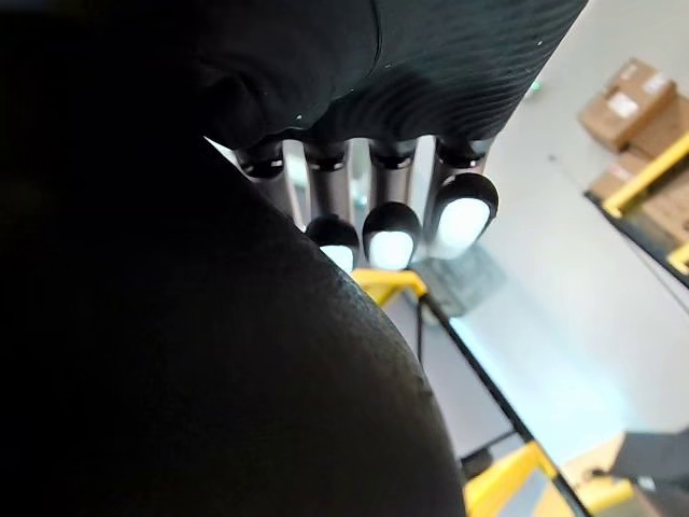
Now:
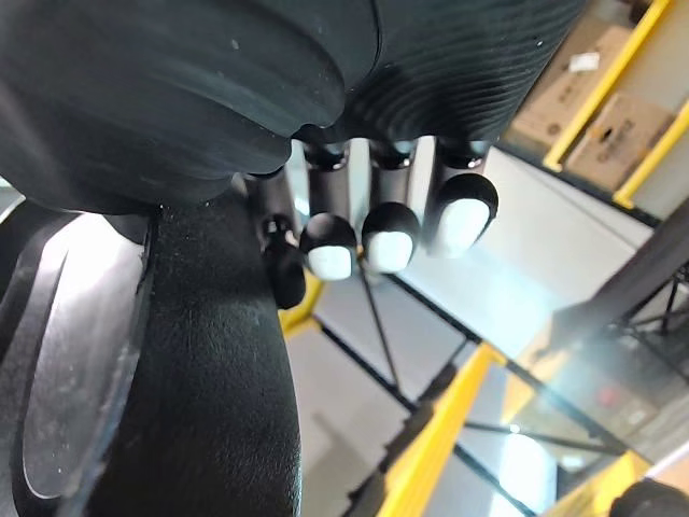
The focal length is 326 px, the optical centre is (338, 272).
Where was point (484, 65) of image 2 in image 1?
on the gripper
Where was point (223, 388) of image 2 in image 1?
on the gripper
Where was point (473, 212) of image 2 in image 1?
moved
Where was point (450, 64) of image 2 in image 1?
on the gripper
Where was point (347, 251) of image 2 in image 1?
moved
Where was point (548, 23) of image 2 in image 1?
on the gripper
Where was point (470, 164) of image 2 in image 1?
on the gripper
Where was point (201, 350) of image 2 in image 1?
on the gripper
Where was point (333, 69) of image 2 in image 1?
on the gripper
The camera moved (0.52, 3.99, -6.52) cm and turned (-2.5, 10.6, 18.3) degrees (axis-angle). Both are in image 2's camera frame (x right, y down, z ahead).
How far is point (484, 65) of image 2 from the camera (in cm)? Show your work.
Same point in image 1: it moves with the camera, so can't triangulate
Depth ≈ 6.4 cm
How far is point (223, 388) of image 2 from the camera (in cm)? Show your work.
Same point in image 1: it moves with the camera, so can't triangulate
Depth ≈ 6.7 cm
